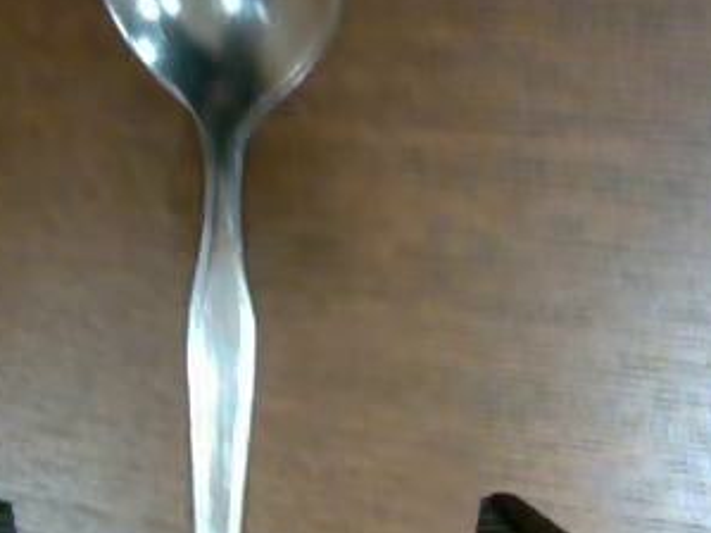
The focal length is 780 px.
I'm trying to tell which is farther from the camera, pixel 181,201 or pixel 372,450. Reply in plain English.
Pixel 372,450 sits farther back.
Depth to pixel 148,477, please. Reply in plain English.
Around 13.1 centimetres.
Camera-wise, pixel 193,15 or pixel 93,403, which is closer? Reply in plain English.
Pixel 193,15 is nearer the lens.
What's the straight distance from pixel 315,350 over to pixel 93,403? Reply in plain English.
That's roughly 3.8 centimetres.
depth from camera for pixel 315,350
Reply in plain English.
It's 11.8 centimetres away.
